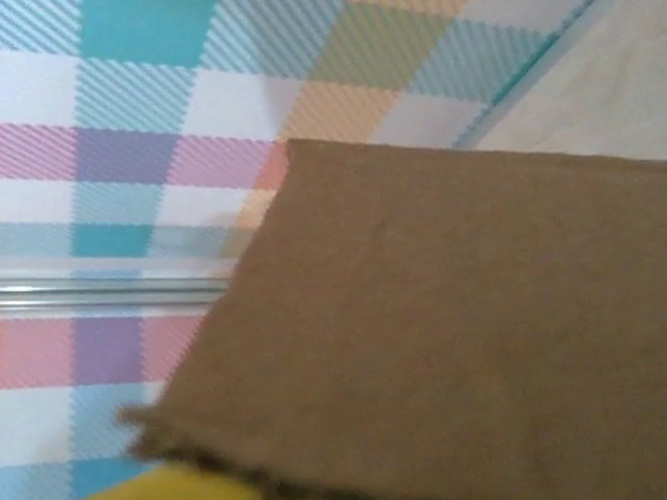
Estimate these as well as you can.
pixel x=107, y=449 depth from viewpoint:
0.744 m.
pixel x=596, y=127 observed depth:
0.449 m.
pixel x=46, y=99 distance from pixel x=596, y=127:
0.408 m.
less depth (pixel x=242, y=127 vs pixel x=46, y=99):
Pixel x=46, y=99.
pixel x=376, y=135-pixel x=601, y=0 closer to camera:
Pixel x=601, y=0.
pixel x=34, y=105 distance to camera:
0.481 m.
